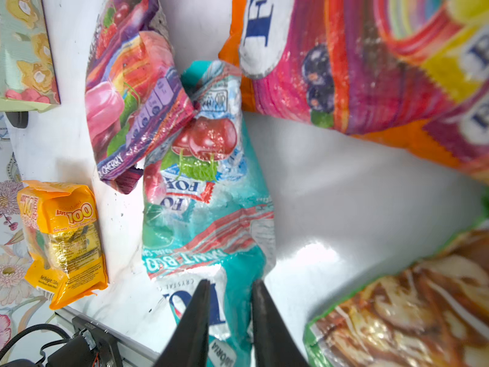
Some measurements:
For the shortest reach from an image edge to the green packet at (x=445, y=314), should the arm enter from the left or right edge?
right
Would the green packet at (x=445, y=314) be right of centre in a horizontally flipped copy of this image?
no
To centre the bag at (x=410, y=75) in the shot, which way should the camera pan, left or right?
right
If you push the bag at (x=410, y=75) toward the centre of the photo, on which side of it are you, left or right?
right
